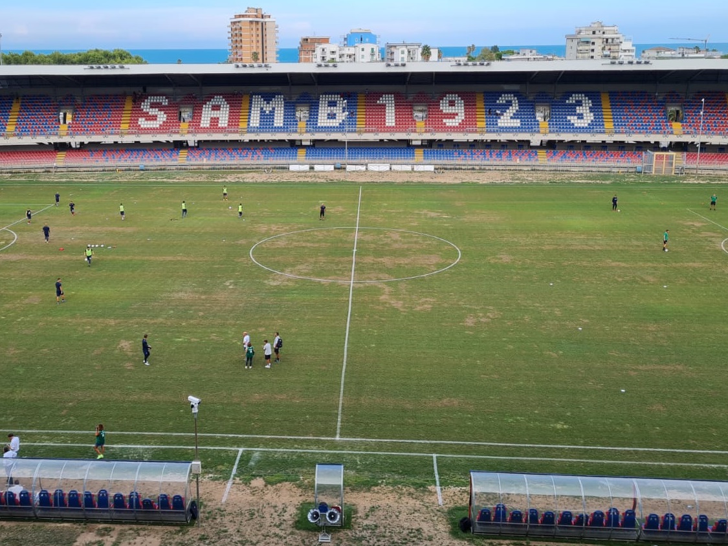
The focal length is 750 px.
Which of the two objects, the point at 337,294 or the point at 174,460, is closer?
the point at 174,460

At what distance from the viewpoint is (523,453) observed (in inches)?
913

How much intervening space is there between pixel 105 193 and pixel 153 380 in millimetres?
41625

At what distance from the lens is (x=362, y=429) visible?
2452cm

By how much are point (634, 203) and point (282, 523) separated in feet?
164

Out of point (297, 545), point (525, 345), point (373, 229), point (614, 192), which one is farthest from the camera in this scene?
point (614, 192)

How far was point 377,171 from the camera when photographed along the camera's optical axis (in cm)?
7843

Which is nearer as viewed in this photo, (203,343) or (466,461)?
(466,461)

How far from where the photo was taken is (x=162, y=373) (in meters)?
28.2

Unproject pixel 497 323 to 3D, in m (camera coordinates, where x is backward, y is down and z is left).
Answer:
(-33.94, 2.24, -5.94)

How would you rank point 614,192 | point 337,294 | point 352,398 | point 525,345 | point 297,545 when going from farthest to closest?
point 614,192, point 337,294, point 525,345, point 352,398, point 297,545

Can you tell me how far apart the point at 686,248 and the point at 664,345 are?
17679 millimetres

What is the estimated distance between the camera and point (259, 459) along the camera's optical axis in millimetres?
22568

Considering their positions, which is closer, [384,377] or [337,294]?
[384,377]

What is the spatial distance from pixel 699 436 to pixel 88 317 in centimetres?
2542

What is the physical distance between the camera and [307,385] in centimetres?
2763

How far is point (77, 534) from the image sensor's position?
18.7 metres

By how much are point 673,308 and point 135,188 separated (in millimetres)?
48405

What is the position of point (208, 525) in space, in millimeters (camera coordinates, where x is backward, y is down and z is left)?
(-19138, 6537, 4018)

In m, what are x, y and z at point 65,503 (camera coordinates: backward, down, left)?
(-19.18, 6.07, 7.86)

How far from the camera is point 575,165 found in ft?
258

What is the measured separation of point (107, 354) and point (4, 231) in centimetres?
2576

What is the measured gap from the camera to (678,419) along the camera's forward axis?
25.5 m
